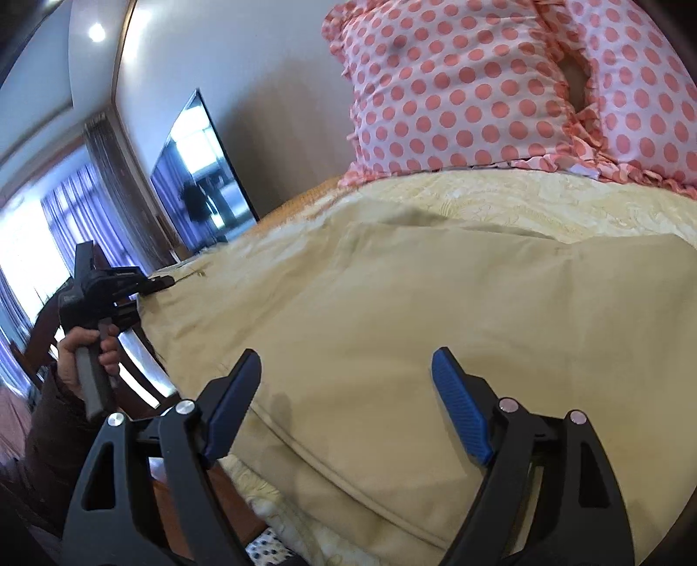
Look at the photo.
(1) which one is more distant the spot at pixel (x=507, y=154) or the spot at pixel (x=505, y=218)
Solution: spot at pixel (x=507, y=154)
(2) I want the one farther from the camera, the spot at pixel (x=457, y=149) or the spot at pixel (x=521, y=387).
Solution: spot at pixel (x=457, y=149)
(3) Now find how far the spot at pixel (x=505, y=218) is from the spot at pixel (x=383, y=281). In mm, please. Just the number.
Solution: 132
(4) Say whether the spot at pixel (x=412, y=169) is located less than 800 millimetres from the camera that shot this. Reply YES or NO.
Solution: YES
